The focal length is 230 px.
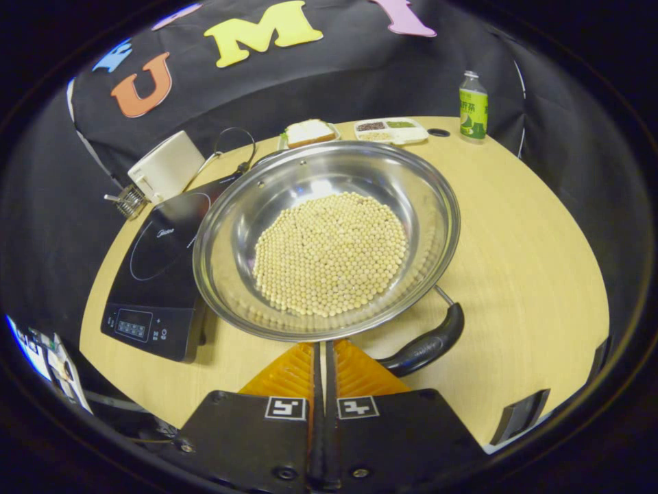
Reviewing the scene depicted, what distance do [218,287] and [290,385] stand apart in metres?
0.137

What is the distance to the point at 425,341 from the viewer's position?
0.124 m

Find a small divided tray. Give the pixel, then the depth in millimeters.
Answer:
(392,131), 433 millimeters

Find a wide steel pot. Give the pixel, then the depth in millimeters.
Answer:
(428, 206), 192 millimeters

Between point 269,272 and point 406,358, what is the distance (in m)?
0.165

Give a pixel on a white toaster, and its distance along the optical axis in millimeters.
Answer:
(163, 171), 409 millimeters

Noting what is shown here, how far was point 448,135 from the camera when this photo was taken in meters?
0.409

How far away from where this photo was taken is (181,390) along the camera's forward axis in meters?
0.178

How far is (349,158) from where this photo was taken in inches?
9.67

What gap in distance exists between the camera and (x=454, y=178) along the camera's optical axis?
313mm

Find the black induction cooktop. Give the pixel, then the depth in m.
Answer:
[153, 268], 0.256 m

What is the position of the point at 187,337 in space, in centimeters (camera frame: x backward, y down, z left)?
(-18.1, 10.9, 15.1)

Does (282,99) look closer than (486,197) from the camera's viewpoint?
No

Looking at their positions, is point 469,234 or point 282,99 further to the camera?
point 282,99

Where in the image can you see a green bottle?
(472, 106)

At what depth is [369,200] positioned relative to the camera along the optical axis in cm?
24.7

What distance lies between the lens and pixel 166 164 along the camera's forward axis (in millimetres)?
411

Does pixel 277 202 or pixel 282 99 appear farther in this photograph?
pixel 282 99

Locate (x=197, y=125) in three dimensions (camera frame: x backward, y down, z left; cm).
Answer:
(-58.3, -51.4, 47.5)

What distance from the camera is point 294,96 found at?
560 mm

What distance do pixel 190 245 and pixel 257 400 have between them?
276 millimetres

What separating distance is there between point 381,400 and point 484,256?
0.232 meters
